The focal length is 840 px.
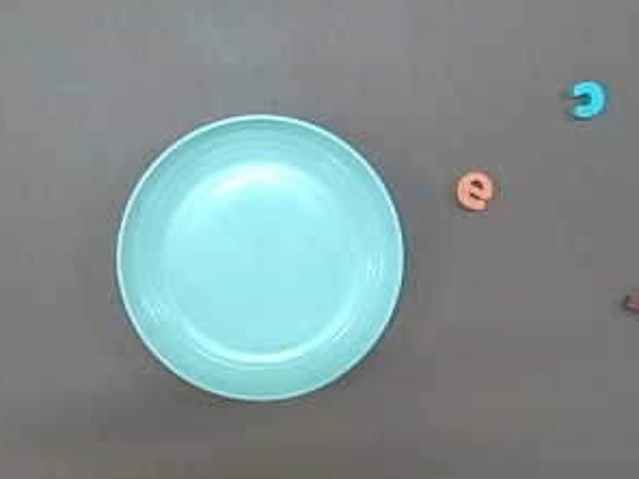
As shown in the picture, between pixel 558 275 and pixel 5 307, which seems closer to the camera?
pixel 5 307

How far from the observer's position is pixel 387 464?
2.036ft

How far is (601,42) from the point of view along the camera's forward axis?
619 mm

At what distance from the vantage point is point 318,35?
0.598 m

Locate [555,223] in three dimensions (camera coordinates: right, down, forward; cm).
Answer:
(17.0, -1.0, 62.3)

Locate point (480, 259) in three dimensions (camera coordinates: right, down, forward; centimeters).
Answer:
(11.5, 1.6, 61.9)

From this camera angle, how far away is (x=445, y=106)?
0.610 m

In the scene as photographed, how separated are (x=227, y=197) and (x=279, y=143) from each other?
5.2 centimetres

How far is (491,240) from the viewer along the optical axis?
619mm

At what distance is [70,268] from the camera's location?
58.9 cm

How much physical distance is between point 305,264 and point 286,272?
0.050 ft

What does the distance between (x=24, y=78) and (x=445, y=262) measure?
0.325m

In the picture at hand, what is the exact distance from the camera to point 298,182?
595 millimetres

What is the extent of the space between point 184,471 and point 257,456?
56 mm

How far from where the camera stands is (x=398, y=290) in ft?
1.927

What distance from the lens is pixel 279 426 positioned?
2.004 feet

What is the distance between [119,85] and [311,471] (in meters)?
0.313

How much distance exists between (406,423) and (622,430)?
0.164 m

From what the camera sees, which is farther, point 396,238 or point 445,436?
point 445,436

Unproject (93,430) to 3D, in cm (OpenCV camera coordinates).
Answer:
(-16.7, 14.1, 59.7)

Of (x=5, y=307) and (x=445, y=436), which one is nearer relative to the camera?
(x=5, y=307)
